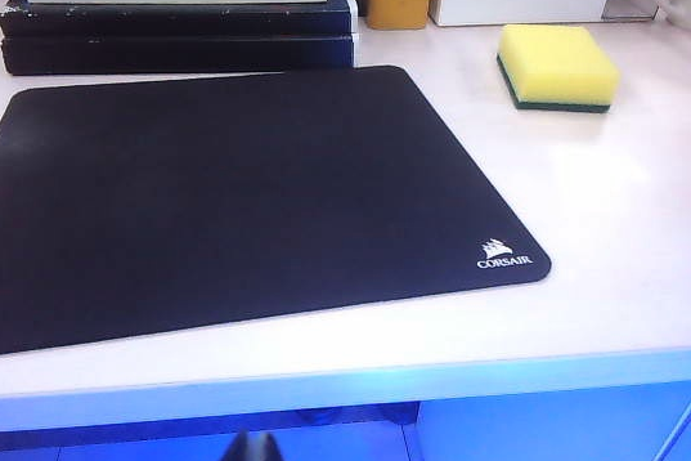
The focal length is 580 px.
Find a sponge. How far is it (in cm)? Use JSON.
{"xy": [556, 68], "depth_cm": 43.2}
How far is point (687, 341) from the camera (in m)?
0.268
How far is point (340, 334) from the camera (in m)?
0.269
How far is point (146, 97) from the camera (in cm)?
44.7
